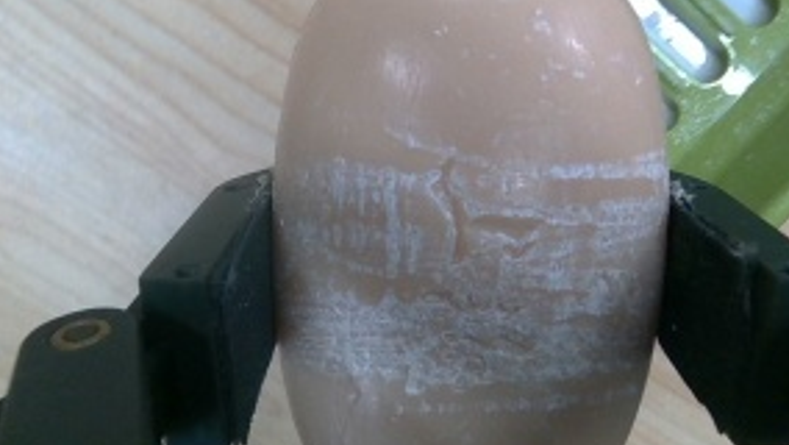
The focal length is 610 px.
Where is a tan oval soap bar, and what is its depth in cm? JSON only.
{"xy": [470, 190], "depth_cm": 7.3}
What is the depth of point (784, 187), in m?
0.141
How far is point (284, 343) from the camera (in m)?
0.088
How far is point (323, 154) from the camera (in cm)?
7.6
